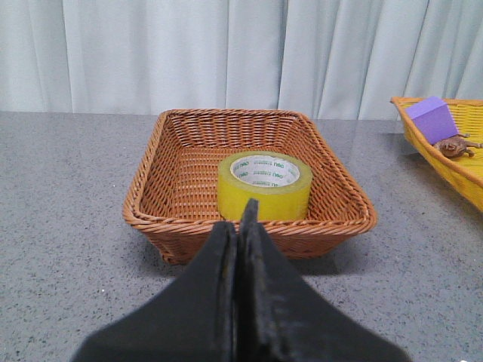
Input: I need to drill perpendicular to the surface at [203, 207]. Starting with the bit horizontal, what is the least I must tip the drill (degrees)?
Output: 89
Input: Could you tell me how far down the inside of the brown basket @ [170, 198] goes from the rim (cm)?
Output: 5.7
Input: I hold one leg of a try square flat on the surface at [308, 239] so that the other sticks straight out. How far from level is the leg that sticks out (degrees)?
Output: 36
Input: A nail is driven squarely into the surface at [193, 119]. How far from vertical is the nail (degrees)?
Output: 76
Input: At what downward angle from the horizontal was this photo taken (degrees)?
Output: 28
